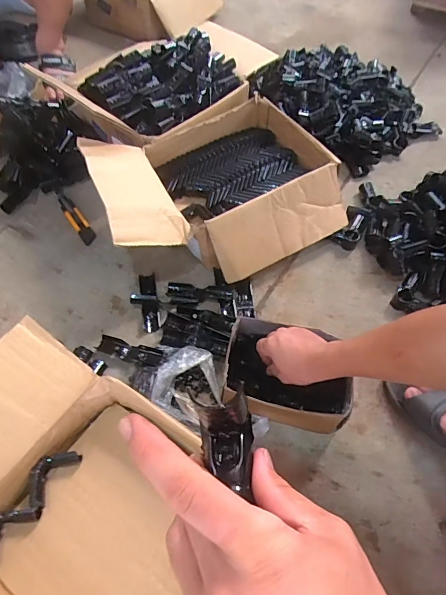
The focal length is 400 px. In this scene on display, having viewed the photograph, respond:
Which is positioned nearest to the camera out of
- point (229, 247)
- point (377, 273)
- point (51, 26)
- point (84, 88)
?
point (229, 247)

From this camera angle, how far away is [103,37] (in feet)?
5.159

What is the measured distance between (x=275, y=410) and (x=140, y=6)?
145.4 cm

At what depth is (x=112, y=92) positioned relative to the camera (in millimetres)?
899

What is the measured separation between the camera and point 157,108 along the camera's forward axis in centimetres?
90.2

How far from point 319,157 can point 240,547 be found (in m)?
0.830

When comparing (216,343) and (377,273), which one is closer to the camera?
(216,343)

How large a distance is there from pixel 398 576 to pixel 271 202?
630 millimetres

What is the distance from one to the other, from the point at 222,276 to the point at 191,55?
56.7 centimetres

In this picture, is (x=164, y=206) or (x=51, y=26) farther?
(x=51, y=26)

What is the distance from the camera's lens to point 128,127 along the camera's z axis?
0.871 meters

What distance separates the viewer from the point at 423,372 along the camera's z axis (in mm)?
424

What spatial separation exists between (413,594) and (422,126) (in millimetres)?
1041

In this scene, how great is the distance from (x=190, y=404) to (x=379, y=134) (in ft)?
2.639

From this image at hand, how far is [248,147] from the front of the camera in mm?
934

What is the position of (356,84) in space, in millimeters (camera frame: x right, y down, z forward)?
(365, -584, 1102)

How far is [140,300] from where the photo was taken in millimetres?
784

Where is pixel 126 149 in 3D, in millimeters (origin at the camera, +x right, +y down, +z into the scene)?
(-200, -307, 836)

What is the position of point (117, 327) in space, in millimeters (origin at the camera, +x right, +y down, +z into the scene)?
(-205, 58, 781)

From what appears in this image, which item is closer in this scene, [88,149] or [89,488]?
[89,488]

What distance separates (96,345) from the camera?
753 mm

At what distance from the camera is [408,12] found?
1.520 m

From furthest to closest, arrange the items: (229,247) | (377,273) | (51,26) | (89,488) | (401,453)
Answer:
(51,26), (377,273), (229,247), (401,453), (89,488)
